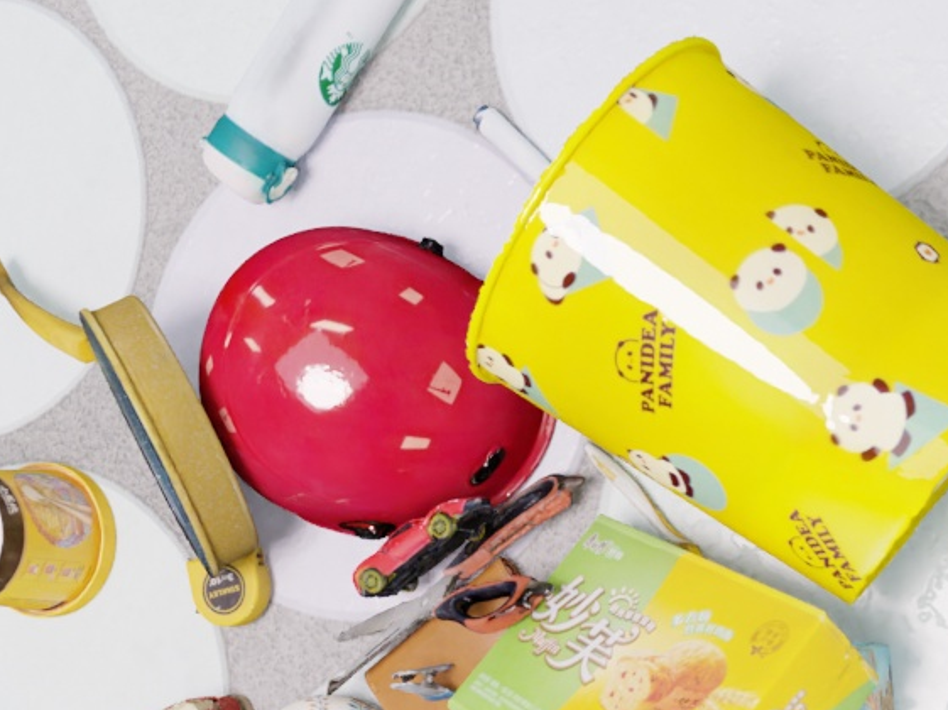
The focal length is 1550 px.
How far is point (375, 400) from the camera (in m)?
0.94
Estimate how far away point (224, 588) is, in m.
1.10
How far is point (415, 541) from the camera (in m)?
0.99
